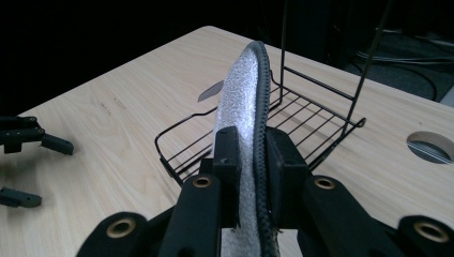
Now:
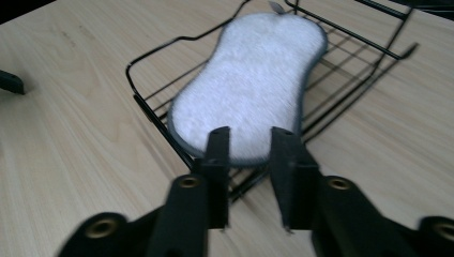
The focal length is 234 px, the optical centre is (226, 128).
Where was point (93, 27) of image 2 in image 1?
[125, 99]
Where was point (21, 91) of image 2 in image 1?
[70, 153]
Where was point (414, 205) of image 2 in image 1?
hidden
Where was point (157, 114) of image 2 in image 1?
[177, 171]
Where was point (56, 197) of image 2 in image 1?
hidden
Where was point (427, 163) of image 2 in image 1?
[384, 207]
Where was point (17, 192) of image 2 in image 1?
[67, 234]
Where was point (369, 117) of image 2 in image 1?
[340, 170]
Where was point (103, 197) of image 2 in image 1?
hidden
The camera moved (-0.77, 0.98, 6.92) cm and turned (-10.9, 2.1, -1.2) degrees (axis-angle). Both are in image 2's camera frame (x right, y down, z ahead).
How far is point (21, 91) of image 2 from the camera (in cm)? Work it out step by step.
In image 1: (70, 153)
Lens distortion: small
With the camera's turn undone = (70, 153) rotated by (10.9, -2.1, 1.2) degrees = (57, 105)
Shift in x = 57 - 21 = 36 px
Pixels from centre = 57 - 226 = -169 px
Depth = (focal length * move right - pixels from centre * move ahead) / shift = (234 * (-0.77) - (-169) * 6.92) / 36 = (-180.18 - (-1169.48)) / 36 = 989.3 / 36 = 27.5 cm
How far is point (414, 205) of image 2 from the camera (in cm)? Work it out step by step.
In image 1: hidden, so can't triangulate
Depth ~ 16.3 cm
